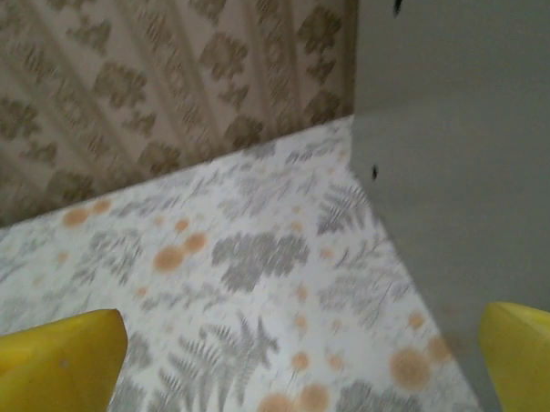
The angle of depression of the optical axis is 54°.
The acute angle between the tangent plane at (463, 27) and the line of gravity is 0°.
